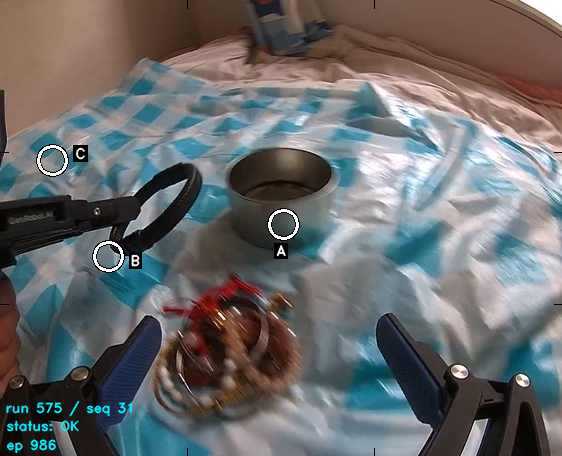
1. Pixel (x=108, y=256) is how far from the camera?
0.203m
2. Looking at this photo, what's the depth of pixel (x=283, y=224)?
0.205m
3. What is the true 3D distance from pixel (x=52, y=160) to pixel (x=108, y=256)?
0.322m
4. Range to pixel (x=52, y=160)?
0.328m
